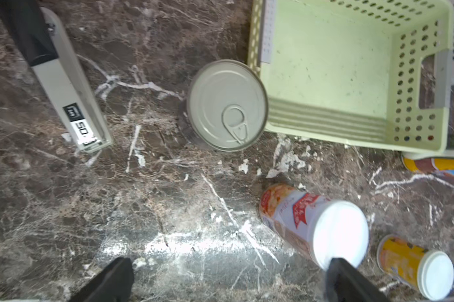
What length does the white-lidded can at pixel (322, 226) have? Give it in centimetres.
12.7 centimetres.

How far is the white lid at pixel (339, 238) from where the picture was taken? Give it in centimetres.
20.6 centimetres.

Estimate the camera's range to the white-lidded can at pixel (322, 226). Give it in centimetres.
20.3 centimetres.

